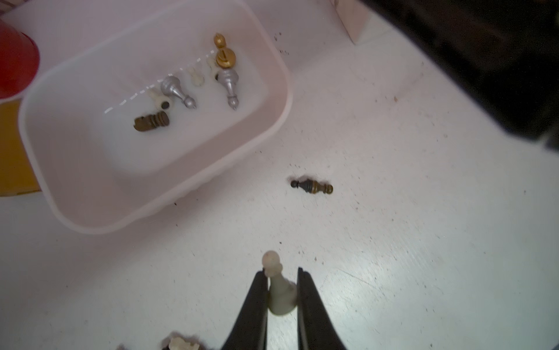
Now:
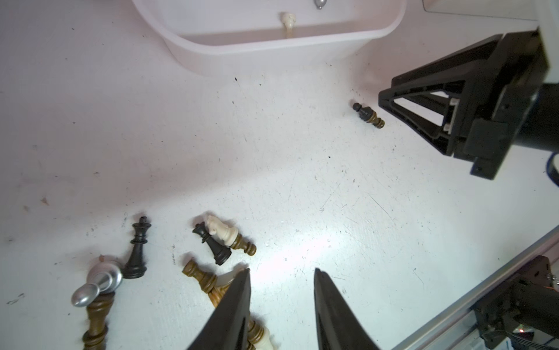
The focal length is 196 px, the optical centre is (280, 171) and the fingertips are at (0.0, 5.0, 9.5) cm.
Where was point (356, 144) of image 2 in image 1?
[308, 219]
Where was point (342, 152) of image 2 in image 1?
[294, 233]
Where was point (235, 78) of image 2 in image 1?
[174, 203]
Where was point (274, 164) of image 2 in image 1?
[224, 268]
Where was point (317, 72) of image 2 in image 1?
[248, 164]
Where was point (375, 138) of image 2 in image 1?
[330, 204]
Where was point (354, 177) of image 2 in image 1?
[315, 255]
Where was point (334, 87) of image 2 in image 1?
[270, 171]
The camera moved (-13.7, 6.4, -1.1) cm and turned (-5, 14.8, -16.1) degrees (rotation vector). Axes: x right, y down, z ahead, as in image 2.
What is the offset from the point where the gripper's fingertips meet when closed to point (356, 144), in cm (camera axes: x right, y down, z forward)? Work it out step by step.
In image 1: (308, 219)
Lens distortion: small
With the camera's turn undone = (308, 219) rotated by (5, -14.8, 16.1) degrees = (246, 200)
Parallax in x = 246 - 356 = -110 px
Pixels from centre = 246 - 280 = -34 px
Depth = (focal length * move right - pixels from centre * move ahead) / parallax = (196 * (-13.7) - (-34) * (-1.1)) / (-110) = (-2685.2 - 37.4) / (-110) = -2722.6 / (-110) = 24.8 cm
Right of the camera = (x - centre x) * depth / focal length = (356 - 280) * 24.8 / 196 = 9.6 cm
Down from the camera = (y - centre y) * depth / focal length = (144 - 171) * 24.8 / 196 = -3.4 cm
Offset = (right, down, depth) - fingertips = (9.6, -3.4, 24.8) - (0.0, 5.0, 9.5) = (9.6, -8.4, 15.3) cm
If I closed now, would that point be between the fingertips? no
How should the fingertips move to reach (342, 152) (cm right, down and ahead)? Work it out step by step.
In image 1: (294, 233)
Lens distortion: small
With the camera's turn undone = (294, 233) rotated by (5, -14.8, 16.1) degrees = (228, 210)
Parallax in x = 228 - 342 = -114 px
Pixels from centre = 228 - 280 = -52 px
Depth = (focal length * move right - pixels from centre * move ahead) / parallax = (196 * (-13.7) - (-52) * (-1.1)) / (-114) = (-2685.2 - 57.2) / (-114) = -2742.4 / (-114) = 24.1 cm
Right of the camera = (x - centre x) * depth / focal length = (342 - 280) * 24.1 / 196 = 7.6 cm
Down from the camera = (y - centre y) * depth / focal length = (152 - 171) * 24.1 / 196 = -2.3 cm
Offset = (right, down, depth) - fingertips = (7.6, -2.3, 24.1) - (0.0, 5.0, 9.5) = (7.6, -7.3, 14.6) cm
If I closed now, would that point be between the fingertips? no
